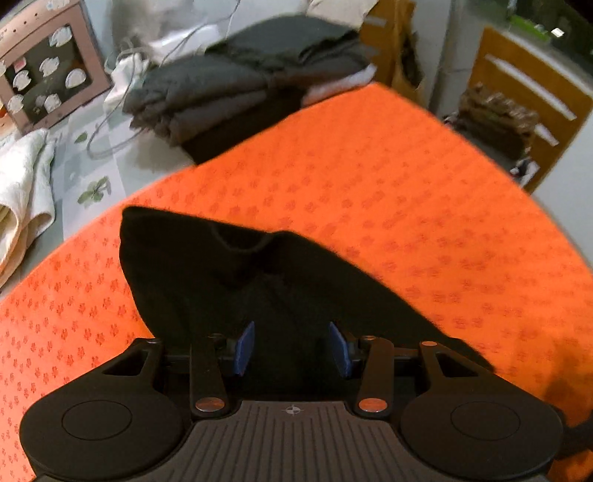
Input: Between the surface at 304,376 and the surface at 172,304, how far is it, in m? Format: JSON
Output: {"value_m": 0.10}
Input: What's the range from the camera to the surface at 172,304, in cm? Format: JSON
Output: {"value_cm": 18}
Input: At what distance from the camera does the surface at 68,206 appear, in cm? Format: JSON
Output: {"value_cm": 26}
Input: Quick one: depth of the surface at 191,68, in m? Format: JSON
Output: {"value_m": 0.23}
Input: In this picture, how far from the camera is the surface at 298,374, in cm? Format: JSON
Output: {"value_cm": 15}
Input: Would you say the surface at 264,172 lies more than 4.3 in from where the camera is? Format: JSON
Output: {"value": true}
